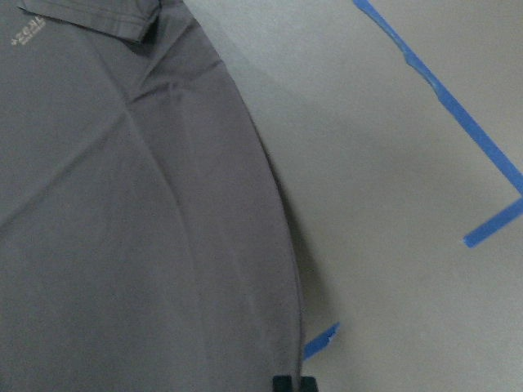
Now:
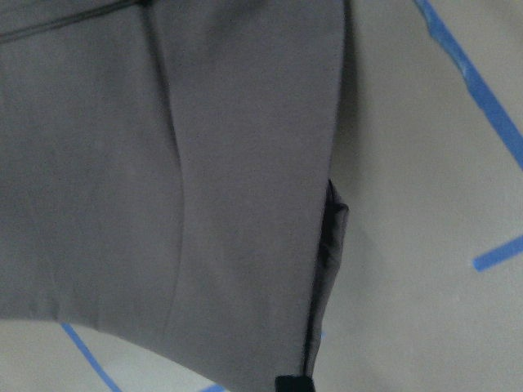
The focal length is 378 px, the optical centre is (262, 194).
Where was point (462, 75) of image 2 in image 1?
[434, 90]
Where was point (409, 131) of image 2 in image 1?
[397, 131]
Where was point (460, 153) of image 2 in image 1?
[439, 146]
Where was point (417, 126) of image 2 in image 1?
[403, 127]
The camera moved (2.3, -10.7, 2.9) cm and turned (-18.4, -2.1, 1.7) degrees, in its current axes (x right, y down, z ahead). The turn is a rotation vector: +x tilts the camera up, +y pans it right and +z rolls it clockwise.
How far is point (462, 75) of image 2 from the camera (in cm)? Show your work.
Match in image 1: (434, 90)
Lens distortion: small
With the camera's turn undone = (434, 90) rotated by (18.4, 2.1, -1.7) degrees = (476, -69)
Parallax in y = -69 - 75 = -144 px
Pixels from centre = -69 - 194 = -263 px
Depth = (focal length × move down - pixels from centre × move ahead) / parallax = (378 × (-10.7) - (-263) × 2.9) / (-144) = (-4044.6 - (-762.7)) / (-144) = -3281.9 / (-144) = 22.8 cm
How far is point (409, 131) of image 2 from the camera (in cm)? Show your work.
Match in image 1: (397, 131)
Lens distortion: small
With the camera's turn undone = (397, 131) rotated by (18.4, 2.1, -1.7) degrees = (426, -13)
Parallax in y = -13 - 131 = -144 px
Pixels from centre = -13 - 194 = -207 px
Depth = (focal length × move down - pixels from centre × move ahead) / parallax = (378 × (-10.7) - (-207) × 2.9) / (-144) = (-4044.6 - (-600.3)) / (-144) = -3444.3 / (-144) = 23.9 cm
